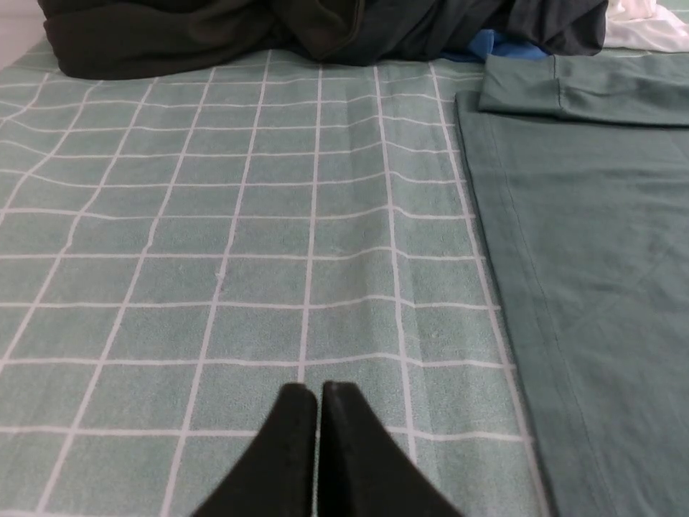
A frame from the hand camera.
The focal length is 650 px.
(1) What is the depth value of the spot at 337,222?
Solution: About 38.4 centimetres
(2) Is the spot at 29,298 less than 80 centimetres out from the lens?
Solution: Yes
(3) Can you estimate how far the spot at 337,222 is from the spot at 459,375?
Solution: About 13.1 centimetres
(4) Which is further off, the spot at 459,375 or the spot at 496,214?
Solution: The spot at 496,214
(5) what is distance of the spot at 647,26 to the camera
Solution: About 58.9 centimetres
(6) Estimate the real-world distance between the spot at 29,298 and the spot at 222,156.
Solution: About 16.7 centimetres
